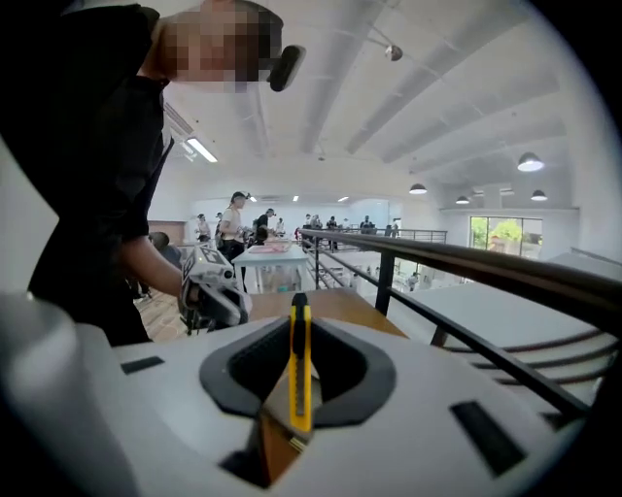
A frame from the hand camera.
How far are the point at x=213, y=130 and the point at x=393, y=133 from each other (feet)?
16.3
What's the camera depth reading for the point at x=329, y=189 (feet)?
16.8
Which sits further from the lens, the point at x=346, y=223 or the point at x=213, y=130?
point at x=346, y=223
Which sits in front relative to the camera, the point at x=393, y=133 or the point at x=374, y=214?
point at x=393, y=133
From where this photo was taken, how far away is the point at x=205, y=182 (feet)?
14.1
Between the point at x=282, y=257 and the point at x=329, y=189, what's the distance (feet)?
14.1
